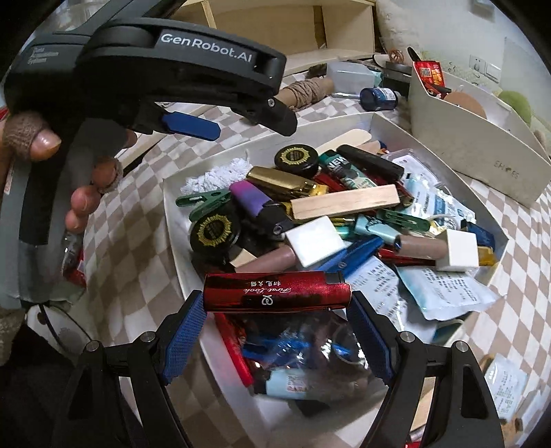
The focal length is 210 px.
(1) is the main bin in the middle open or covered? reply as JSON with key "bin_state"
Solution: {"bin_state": "open"}
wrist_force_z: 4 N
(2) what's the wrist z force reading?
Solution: 4 N
(3) Find the depth of the thing near 276,292.
Solution: The camera is separated from the thing near 276,292 by 103 mm.
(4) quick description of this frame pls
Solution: A wrist-camera style view over a light-coloured bin full of mixed small items on a checkered cloth, with a hand on a black device at the left.
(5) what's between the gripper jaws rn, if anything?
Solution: A shiny dark red object is between the two black jaws.
(6) Any idea how wide the thing near 276,292 is?
Solution: Side to side, the width of the thing near 276,292 is about 21 mm.
